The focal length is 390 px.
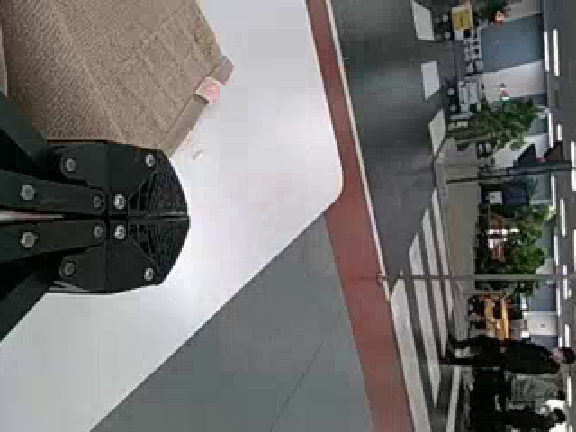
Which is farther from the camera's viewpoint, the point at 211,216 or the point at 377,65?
the point at 377,65

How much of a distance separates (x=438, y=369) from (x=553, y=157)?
3539 mm

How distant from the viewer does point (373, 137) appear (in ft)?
11.88

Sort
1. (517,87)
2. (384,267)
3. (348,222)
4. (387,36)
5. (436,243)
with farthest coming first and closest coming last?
(517,87) → (436,243) → (387,36) → (384,267) → (348,222)

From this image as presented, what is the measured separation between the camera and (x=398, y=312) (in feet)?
12.62

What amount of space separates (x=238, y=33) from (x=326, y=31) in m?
2.67

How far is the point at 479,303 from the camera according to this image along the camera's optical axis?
296.55 inches

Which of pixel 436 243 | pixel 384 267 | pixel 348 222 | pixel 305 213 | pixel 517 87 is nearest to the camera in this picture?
pixel 305 213

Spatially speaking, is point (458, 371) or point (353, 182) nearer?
point (353, 182)

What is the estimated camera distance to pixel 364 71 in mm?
3527

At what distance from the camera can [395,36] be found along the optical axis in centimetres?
468.0

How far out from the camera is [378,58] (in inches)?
156.93

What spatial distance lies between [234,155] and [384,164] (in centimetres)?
358.5

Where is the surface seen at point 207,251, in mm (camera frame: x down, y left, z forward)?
(33, 73, 371)

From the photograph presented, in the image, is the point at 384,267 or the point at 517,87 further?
the point at 517,87

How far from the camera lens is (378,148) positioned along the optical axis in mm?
3742

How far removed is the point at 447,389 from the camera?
18.428 feet

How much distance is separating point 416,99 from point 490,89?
32.532 feet

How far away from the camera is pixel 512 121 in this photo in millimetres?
7848

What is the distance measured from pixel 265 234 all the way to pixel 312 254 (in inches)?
73.15

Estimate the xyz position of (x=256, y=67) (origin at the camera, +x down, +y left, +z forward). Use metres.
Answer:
(-0.173, 0.036, 0.458)

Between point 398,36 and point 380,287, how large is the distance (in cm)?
325.2

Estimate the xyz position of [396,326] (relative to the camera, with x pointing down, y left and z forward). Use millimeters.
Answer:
(1088, -1074, 3767)
